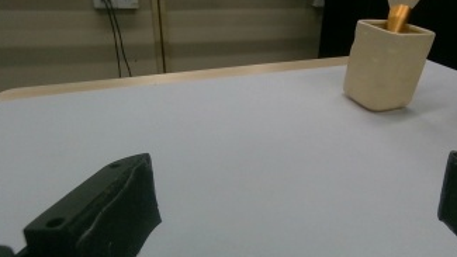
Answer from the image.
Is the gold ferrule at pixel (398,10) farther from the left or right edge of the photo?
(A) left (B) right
A
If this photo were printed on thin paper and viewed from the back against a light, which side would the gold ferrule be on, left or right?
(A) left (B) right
A
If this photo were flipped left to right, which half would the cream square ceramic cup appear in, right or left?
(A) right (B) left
B
